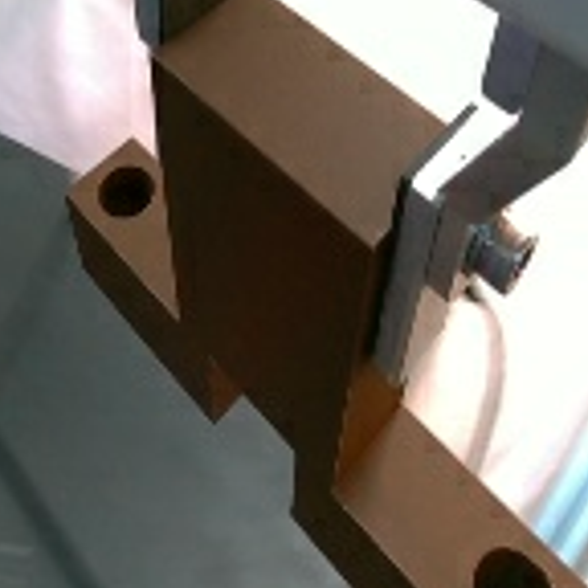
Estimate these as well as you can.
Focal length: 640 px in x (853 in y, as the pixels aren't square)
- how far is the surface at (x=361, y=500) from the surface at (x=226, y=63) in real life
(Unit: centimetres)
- It's about 9.0 centimetres.
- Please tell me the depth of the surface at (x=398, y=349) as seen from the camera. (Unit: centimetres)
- 12.9 centimetres or so.
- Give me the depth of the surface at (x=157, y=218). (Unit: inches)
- It's about 8.6 inches away.
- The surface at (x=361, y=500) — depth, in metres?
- Its depth is about 0.171 metres.
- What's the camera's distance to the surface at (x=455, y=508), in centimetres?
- Somewhere near 17.1 centimetres.
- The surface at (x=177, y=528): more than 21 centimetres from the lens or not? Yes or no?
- yes
